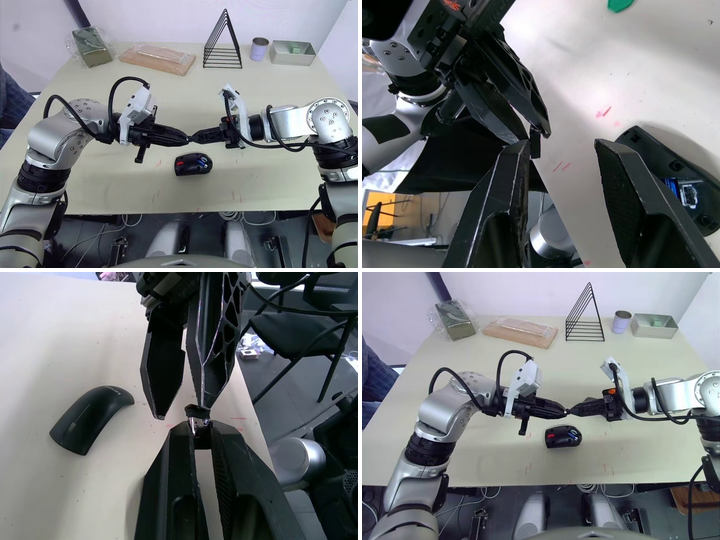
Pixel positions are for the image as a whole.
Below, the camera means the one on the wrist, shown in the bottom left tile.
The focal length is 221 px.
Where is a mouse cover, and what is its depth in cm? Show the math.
Pixel: (90, 418)
Opposite edges: (62, 447), (118, 387)
Span in pixels = sqrt((118 - 62)^2 + (447 - 387)^2) = 82 px
Physical span: about 9.9 cm
Depth = focal length * physical span / span in pixels = 221 * 9.9 / 82 = 26.7 cm
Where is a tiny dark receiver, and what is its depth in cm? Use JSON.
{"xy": [195, 418], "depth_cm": 9.5}
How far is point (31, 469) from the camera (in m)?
0.232
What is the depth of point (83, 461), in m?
0.243
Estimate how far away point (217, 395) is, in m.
0.102
